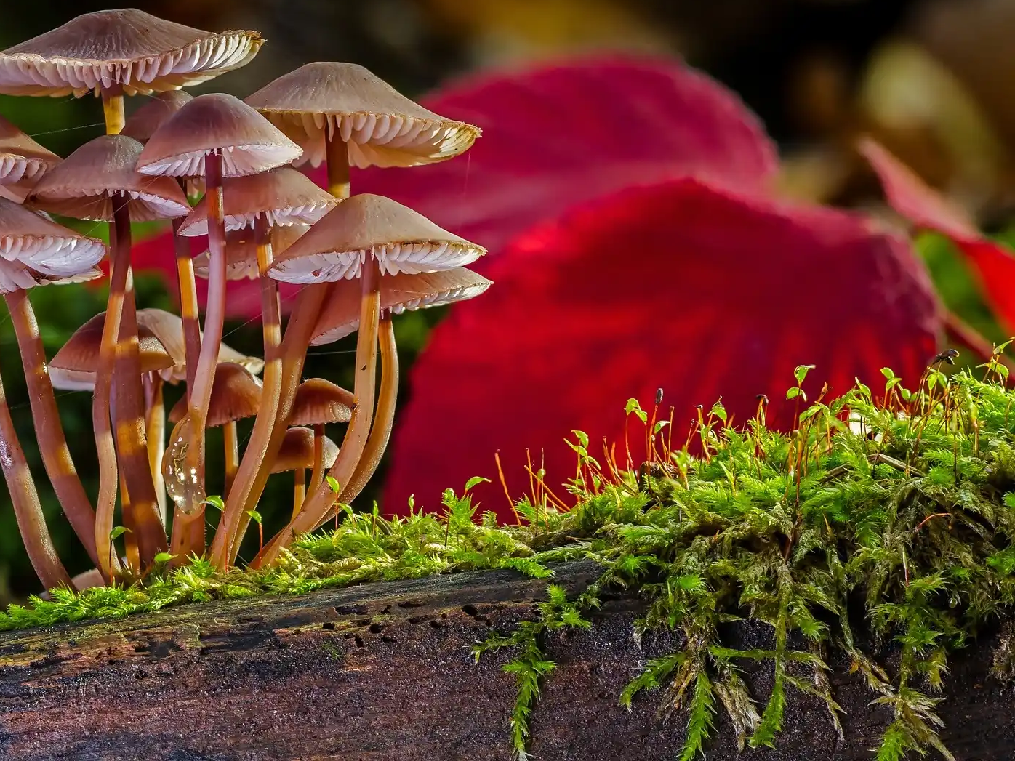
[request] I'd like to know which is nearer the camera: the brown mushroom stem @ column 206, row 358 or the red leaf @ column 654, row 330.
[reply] brown mushroom stem
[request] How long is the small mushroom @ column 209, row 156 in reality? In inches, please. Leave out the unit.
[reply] 1.6
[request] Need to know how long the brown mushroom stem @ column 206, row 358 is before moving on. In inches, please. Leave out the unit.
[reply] 1.5
